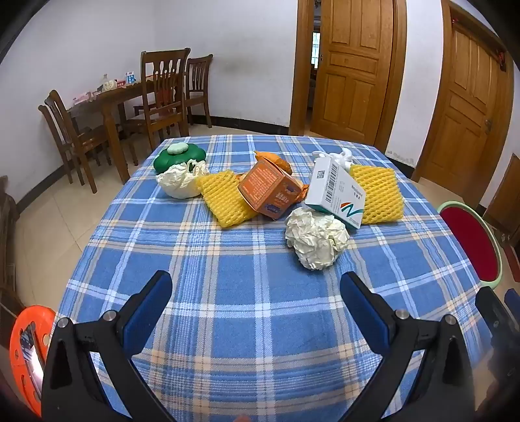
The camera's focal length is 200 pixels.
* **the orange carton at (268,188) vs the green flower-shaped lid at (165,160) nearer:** orange carton
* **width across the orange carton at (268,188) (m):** 0.059
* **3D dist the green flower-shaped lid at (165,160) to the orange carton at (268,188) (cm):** 20.7
